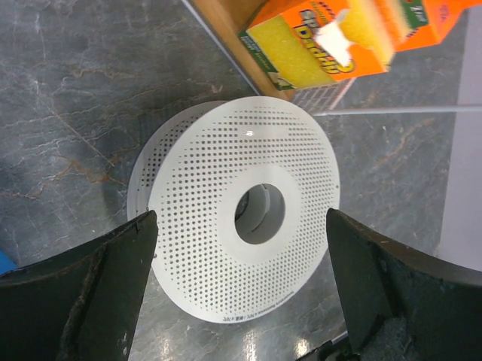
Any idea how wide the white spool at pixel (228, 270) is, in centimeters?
19.3 cm
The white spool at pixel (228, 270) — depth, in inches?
9.7 in
